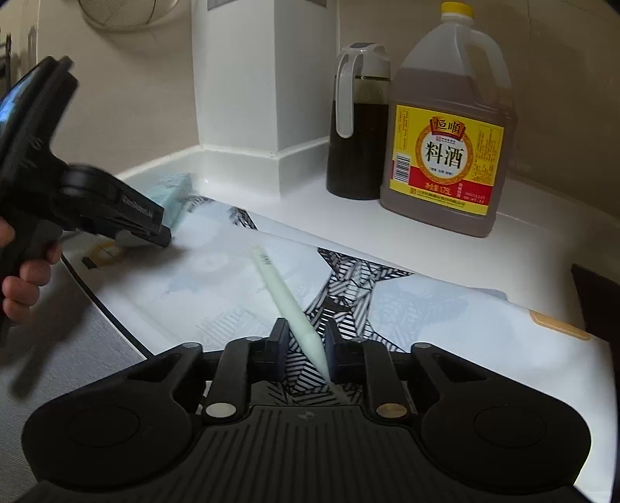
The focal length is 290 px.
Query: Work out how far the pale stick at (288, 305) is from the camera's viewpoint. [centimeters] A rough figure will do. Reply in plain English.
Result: The camera depth at the pale stick at (288, 305) is 16 cm.
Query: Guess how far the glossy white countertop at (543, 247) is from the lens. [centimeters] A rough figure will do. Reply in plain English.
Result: Looking through the camera, the glossy white countertop at (543, 247) is about 26 cm away.
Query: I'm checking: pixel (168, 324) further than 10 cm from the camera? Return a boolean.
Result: True
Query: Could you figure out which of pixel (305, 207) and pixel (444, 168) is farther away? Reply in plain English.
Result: Of pixel (305, 207) and pixel (444, 168), the one sitting further away is pixel (305, 207).
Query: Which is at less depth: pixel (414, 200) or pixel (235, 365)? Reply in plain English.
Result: Of the two, pixel (414, 200) and pixel (235, 365), the one nearest the camera is pixel (235, 365).
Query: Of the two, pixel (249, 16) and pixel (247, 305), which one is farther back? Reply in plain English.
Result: Between pixel (249, 16) and pixel (247, 305), the greater distance from the camera belongs to pixel (249, 16).
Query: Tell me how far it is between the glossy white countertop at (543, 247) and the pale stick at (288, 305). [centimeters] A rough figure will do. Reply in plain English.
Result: Straight-line distance, the glossy white countertop at (543, 247) to the pale stick at (288, 305): 31 cm.
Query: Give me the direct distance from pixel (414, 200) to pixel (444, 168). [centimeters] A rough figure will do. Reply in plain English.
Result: Taking depth into account, pixel (414, 200) and pixel (444, 168) are 5 cm apart.
